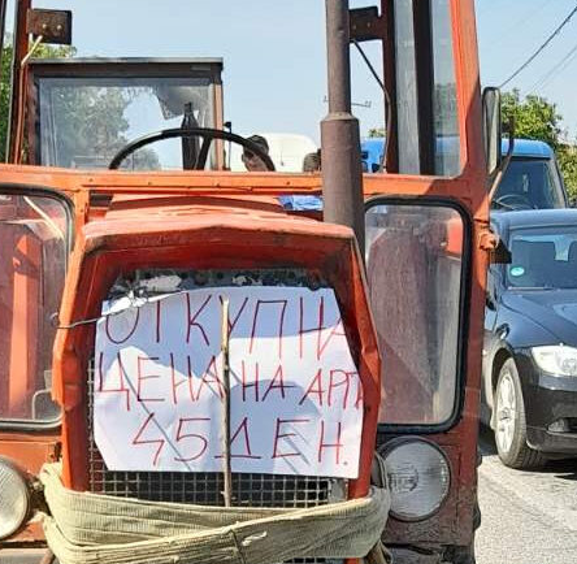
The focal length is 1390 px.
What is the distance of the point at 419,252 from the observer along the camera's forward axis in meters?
4.03

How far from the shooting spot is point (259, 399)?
2.87 metres

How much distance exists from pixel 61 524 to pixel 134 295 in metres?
0.51

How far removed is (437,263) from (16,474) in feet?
4.50

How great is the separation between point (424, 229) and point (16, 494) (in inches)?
55.4

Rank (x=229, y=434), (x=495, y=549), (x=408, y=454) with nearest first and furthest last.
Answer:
(x=229, y=434) < (x=408, y=454) < (x=495, y=549)

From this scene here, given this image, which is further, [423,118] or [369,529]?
[423,118]

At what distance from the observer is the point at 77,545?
2.89 meters

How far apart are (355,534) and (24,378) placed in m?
1.31

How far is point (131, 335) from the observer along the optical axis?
9.41 ft

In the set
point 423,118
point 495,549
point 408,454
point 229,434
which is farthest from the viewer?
point 495,549

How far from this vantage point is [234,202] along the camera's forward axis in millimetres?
3825

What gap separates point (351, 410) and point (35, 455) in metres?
1.28

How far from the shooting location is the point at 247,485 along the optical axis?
293 cm

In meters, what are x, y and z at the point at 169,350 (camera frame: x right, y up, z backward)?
(-0.25, -0.14, -2.87)

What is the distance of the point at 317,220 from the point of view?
3.45 metres

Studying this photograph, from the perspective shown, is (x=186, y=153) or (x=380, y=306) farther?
(x=186, y=153)

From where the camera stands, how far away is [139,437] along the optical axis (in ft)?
9.41

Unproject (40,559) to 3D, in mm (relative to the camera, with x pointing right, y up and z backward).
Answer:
(-651, -728, -3590)

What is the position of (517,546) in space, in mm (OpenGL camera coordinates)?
(1143, -1316, -6834)

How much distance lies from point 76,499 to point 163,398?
11.4 inches

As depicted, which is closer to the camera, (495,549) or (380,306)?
(380,306)

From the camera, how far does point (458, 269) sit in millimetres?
4015
